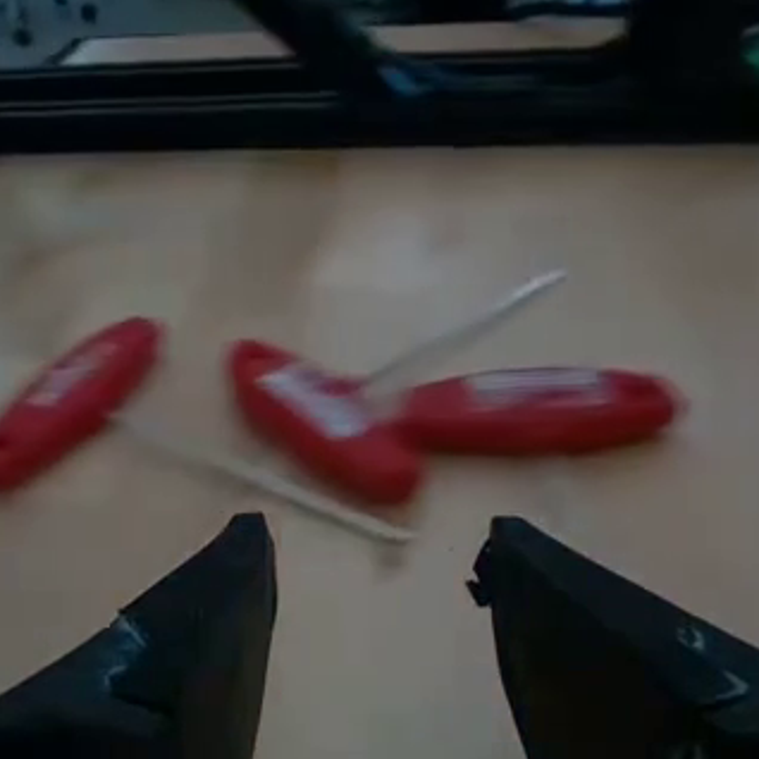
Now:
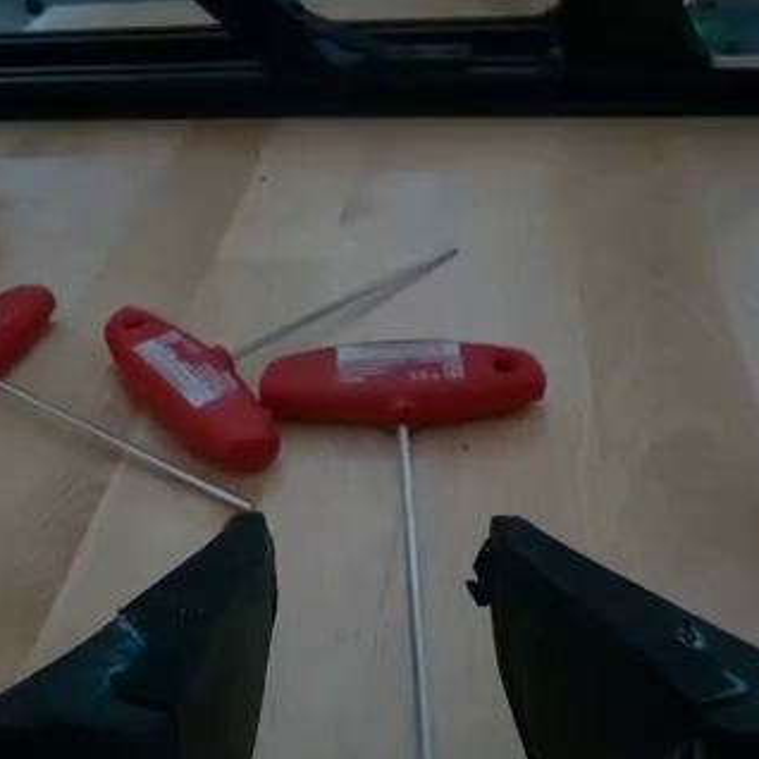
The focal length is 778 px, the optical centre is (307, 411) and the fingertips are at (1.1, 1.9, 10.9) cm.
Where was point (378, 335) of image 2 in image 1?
[497, 364]
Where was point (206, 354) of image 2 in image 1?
[333, 385]
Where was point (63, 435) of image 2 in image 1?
[189, 469]
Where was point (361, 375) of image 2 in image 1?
[498, 404]
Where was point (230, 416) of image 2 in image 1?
[370, 447]
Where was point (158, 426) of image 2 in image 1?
[294, 458]
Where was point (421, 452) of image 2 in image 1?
[564, 479]
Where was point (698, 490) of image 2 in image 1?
out of view
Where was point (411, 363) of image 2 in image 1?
[548, 391]
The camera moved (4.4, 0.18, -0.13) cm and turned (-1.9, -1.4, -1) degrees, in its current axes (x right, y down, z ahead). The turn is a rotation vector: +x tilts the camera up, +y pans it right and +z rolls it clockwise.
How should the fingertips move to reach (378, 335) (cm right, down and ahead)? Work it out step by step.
Same point in image 1: (497, 364)
Lens distortion: small
Without the rotation = (497, 364) rotated by (1.9, 1.4, 1) degrees = (519, 341)
Shift in x = 519 - 378 = 141 px
Pixels from centre = 519 - 307 = 212 px
Depth = (focal length × move right - pixels from centre × move ahead) / shift = (778 × 4.4 - 212 × (-0.13)) / 141 = (3423.2 - (-27.56)) / 141 = 3450.76 / 141 = 24.5 cm
Right of the camera = (x - centre x) × depth / focal length = (378 - 307) × 24.5 / 778 = 2.2 cm
Down from the camera = (y - centre y) × depth / focal length = (335 - 411) × 24.5 / 778 = -2.4 cm
Offset = (right, down, depth) - fingertips = (2.2, -2.4, 24.5) - (1.1, 1.9, 10.9) = (1.1, -4.3, 13.6) cm
Would the fingertips close on that exact spot? no
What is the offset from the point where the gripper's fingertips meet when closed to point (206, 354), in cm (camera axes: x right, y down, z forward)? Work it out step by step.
Same point in image 1: (333, 385)
Lens distortion: small
Without the rotation = (333, 385) rotated by (1.9, 1.4, 1) degrees = (353, 360)
Shift in x = 353 - 206 = 147 px
Pixels from centre = 353 - 307 = 46 px
Depth = (focal length × move right - pixels from centre × move ahead) / shift = (778 × 4.4 - 46 × (-0.13)) / 147 = (3423.2 - (-5.98)) / 147 = 3429.18 / 147 = 23.3 cm
Right of the camera = (x - centre x) × depth / focal length = (206 - 307) × 23.3 / 778 = -3.0 cm
Down from the camera = (y - centre y) × depth / focal length = (354 - 411) × 23.3 / 778 = -1.7 cm
Offset = (right, down, depth) - fingertips = (-3.0, -1.7, 23.3) - (1.1, 1.9, 10.9) = (-4.1, -3.6, 12.4) cm
Would the fingertips close on that exact spot? no
